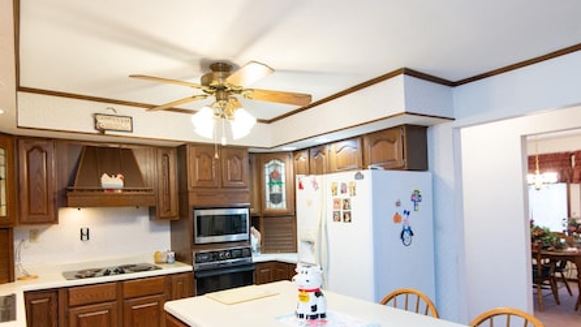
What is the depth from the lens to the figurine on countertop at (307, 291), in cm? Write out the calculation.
Opposite edges: (307, 263), (312, 320)
True span across the line of sight ≈ 25.8 cm
Span in pixels = √((312 - 307)² + (320 - 263)²) = 57 px
Focal length ≈ 390 px
Depth = focal length · true span / span in pixels = 390 · 25.8 / 57 = 176.5 cm
